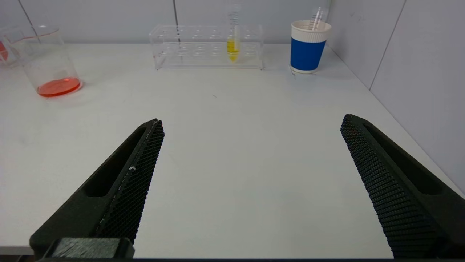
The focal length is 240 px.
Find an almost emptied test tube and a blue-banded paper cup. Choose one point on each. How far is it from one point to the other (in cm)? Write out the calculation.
Almost emptied test tube: pixel (233, 48), depth ≈ 49.9 cm
Blue-banded paper cup: pixel (309, 39), depth ≈ 45.0 cm
Gap in the image plane ≈ 14.5 cm
Depth gap = 49.9 − 45.0 = 4.9 cm
Total distance = √(gap in the image plane² + depth gap²) = √(14.5² + 4.9²) = 15.3 cm
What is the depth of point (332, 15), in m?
0.612
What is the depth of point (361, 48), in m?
0.474
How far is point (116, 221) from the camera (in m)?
0.075
